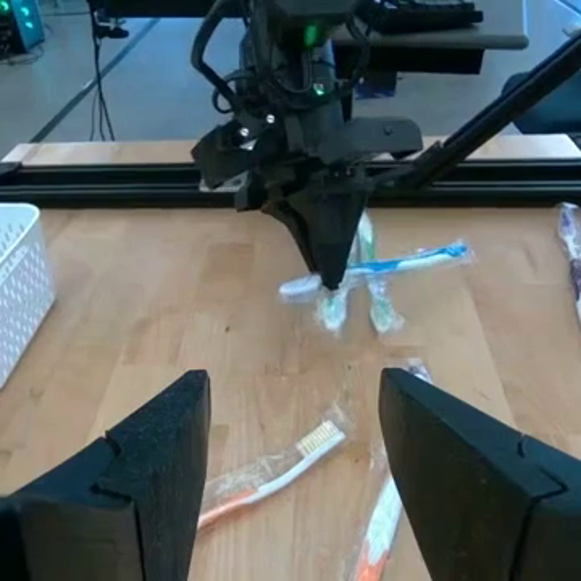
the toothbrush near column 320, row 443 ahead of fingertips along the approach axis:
18.0 cm.
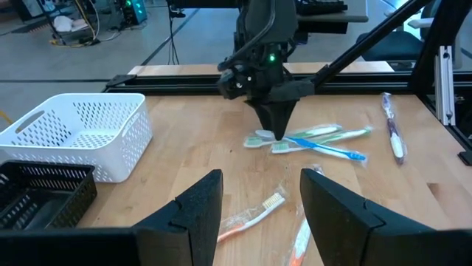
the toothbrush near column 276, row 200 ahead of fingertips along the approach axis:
18.3 cm.
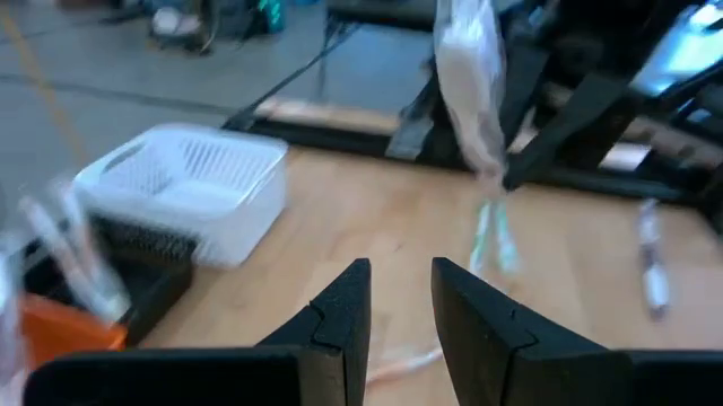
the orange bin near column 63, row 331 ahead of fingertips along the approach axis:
13.1 cm.
